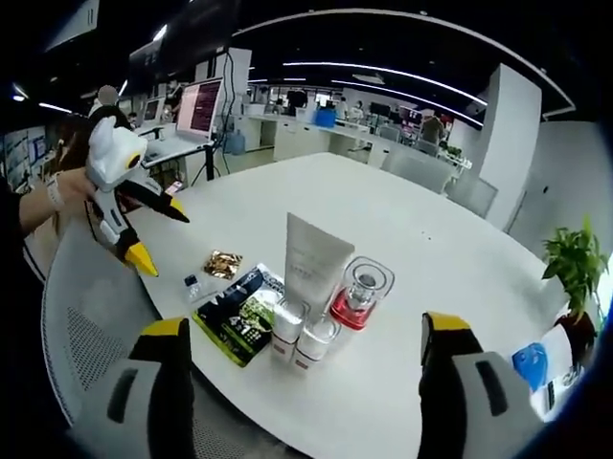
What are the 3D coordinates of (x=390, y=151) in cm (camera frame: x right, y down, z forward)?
(55.4, -50.3, 115.2)

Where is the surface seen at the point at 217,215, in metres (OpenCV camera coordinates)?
(-0.218, -0.035, 0.476)

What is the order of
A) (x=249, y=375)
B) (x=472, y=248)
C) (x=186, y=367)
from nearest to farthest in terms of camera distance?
(x=186, y=367) < (x=249, y=375) < (x=472, y=248)

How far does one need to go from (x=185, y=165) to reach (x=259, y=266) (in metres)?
2.05

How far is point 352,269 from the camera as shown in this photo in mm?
149

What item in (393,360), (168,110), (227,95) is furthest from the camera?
(227,95)

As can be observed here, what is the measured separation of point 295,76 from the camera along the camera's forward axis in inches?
182.82

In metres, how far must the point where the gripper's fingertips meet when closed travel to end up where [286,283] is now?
0.06

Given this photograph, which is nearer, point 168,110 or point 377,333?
point 377,333

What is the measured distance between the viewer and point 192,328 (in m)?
0.23

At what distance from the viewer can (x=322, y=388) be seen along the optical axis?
191mm

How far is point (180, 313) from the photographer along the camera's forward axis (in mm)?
246

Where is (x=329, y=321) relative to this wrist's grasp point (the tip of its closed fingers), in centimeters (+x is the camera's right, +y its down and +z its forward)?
(1.0, 2.3, 2.9)

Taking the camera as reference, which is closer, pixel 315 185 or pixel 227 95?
pixel 315 185

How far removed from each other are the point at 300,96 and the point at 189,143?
4.25 meters

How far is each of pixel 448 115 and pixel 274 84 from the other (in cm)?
492.6

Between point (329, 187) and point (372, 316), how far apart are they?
1.673 ft

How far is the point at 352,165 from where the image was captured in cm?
103.1

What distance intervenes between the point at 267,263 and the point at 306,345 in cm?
22.6

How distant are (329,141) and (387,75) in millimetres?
3576

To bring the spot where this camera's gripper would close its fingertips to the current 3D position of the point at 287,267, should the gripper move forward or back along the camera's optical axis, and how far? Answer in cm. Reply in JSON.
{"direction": "forward", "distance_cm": 4.9}

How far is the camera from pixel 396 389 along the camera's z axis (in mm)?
186

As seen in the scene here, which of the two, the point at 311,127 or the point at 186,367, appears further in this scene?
the point at 311,127

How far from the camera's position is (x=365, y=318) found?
15.5 centimetres

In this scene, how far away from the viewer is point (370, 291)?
135 mm

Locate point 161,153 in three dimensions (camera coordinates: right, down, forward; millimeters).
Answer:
(-462, -246, 498)

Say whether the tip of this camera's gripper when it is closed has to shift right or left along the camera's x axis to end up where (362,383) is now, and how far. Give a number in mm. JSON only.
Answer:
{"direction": "right", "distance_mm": 64}
